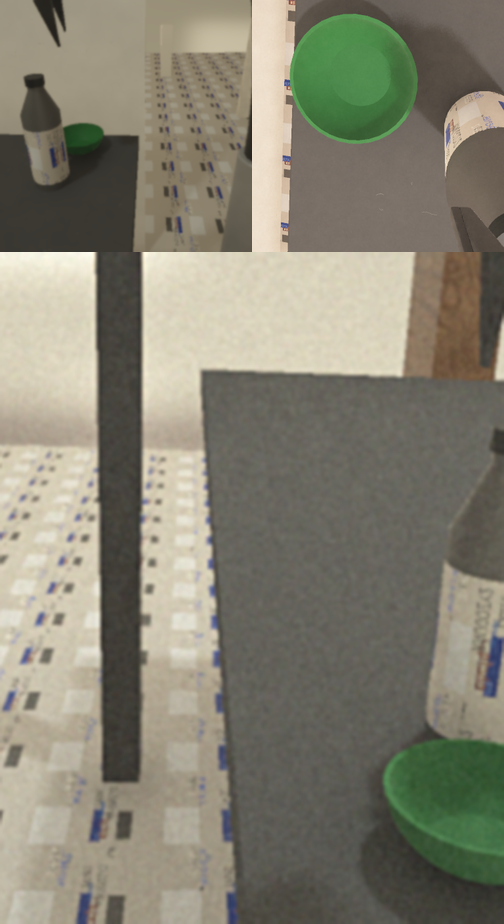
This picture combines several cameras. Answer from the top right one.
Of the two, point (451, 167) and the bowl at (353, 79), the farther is the bowl at (353, 79).
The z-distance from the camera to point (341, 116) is 34.2 cm.
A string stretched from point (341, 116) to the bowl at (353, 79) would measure 3.4 cm.
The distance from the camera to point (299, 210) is 39.2 cm.
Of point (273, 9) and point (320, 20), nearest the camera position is point (320, 20).
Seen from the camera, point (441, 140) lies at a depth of 34.8 cm.
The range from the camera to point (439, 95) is 33.7 cm.
